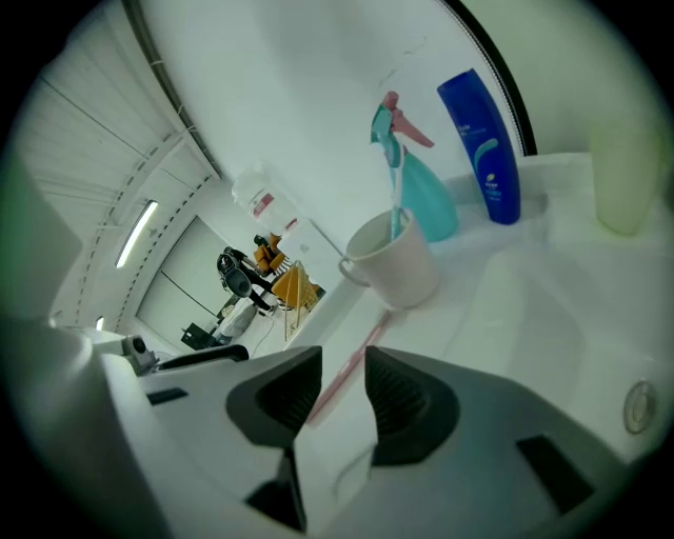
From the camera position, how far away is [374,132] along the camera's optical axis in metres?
0.169

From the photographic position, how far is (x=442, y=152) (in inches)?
8.16

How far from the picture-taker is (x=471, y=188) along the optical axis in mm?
195

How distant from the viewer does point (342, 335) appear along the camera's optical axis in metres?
0.221

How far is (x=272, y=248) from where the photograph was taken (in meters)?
3.149

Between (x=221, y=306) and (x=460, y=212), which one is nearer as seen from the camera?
(x=460, y=212)

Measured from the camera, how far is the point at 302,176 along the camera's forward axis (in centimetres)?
62.8

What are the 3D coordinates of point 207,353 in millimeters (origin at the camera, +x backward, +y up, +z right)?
(-132, -95, -150)

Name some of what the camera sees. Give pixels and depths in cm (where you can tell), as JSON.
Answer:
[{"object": "light blue toothbrush", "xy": [396, 199], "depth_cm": 16.4}, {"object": "pink toothbrush", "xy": [362, 347]}]

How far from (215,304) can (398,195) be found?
4566 mm

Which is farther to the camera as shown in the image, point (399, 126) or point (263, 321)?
point (263, 321)

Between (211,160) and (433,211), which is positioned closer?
(433,211)

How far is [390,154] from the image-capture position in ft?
0.482

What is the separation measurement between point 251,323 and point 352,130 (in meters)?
3.648

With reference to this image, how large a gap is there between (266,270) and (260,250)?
445mm

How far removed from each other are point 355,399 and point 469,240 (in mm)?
245

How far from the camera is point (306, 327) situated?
0.251 m

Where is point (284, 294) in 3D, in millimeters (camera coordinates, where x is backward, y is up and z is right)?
(-1552, -274, -601)
